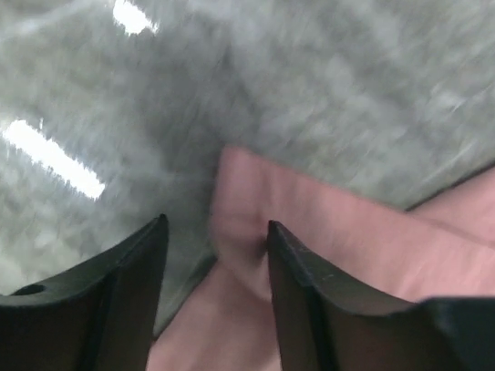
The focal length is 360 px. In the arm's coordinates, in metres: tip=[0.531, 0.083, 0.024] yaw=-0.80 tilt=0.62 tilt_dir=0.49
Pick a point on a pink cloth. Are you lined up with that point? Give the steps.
Pink cloth: pixel (458, 245)
Going straight down, the gripper lands at: (216, 224)
Error right in the picture: about 0.122 m
Error up in the picture: about -0.021 m
Picture right, in the arm's axes = (cos(yaw), sin(yaw)) = (cos(-0.80), sin(-0.80)) = (0.697, -0.717)
Picture up, in the arm's axes = (-sin(yaw), cos(yaw)) = (0.717, 0.697)
Move = error right * picture right + error up * picture up = 0.122 * (0.697, -0.717) + (-0.021) * (0.717, 0.697) = (0.070, -0.102) m
New position = tip + move = (0.531, 0.083) + (0.070, -0.102) = (0.601, -0.019) m
Length of the move = sqrt(0.070^2 + (-0.102)^2) = 0.124 m
Lined up (within 0.02 m)? 0.124 >= 0.02, so no
